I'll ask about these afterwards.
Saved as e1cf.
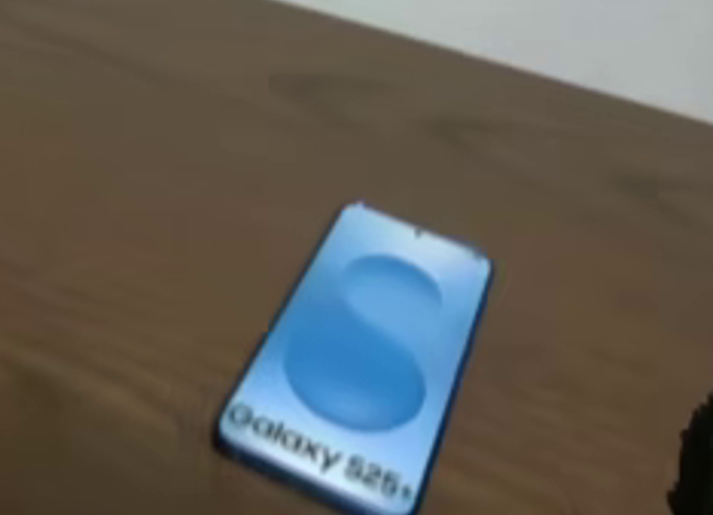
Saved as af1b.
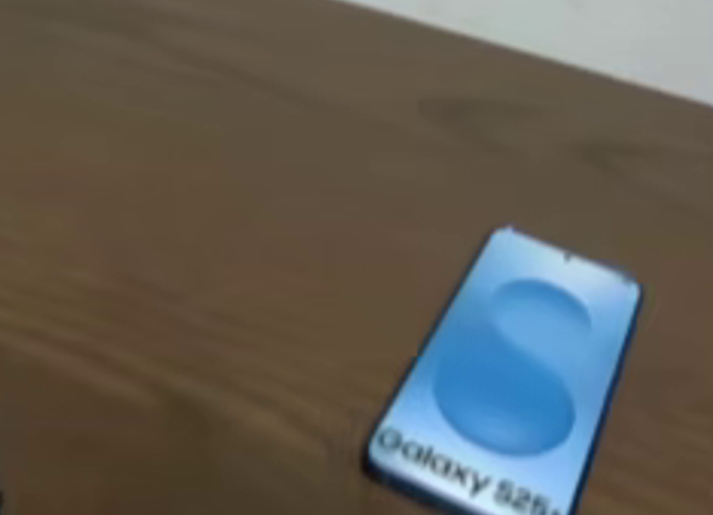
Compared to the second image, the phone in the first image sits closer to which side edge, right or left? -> Left
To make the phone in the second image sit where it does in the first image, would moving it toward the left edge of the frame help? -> Yes
